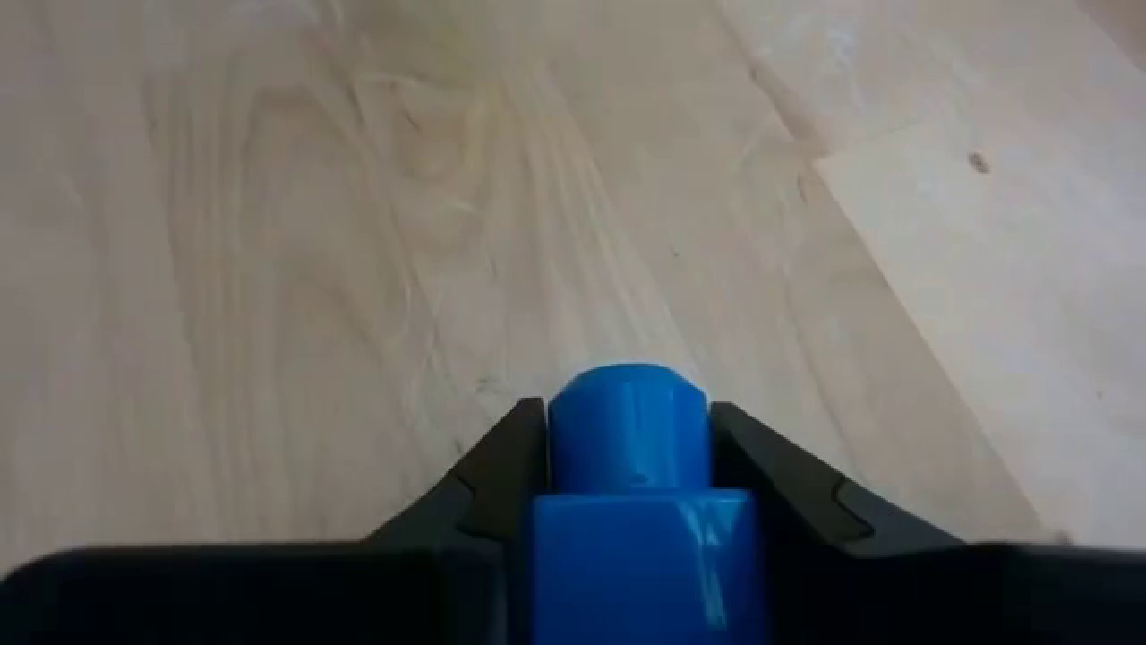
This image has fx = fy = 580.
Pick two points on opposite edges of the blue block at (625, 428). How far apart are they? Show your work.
Real span ~ 2.5 cm
Endpoints: (548, 431), (709, 425)
Span in the image = sqrt((709 - 548)**2 + (431 - 425)**2) = 161 px
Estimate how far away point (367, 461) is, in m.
0.098
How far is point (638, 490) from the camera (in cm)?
8.1
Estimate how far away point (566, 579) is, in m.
0.070
